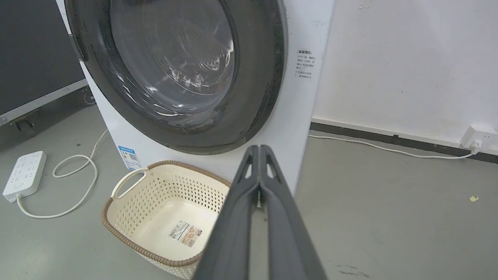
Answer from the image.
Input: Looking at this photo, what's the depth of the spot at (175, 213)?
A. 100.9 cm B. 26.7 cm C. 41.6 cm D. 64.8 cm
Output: D.
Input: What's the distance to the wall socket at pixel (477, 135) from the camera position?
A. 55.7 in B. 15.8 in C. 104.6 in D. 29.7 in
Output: D.
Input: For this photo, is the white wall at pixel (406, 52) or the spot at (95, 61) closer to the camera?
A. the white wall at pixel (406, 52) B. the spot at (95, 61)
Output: B.
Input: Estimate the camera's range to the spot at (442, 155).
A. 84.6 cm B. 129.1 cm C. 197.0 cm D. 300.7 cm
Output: A.
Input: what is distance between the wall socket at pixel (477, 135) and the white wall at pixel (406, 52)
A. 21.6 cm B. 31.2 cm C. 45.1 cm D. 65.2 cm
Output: C.
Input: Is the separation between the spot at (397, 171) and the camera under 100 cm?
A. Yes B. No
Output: A.
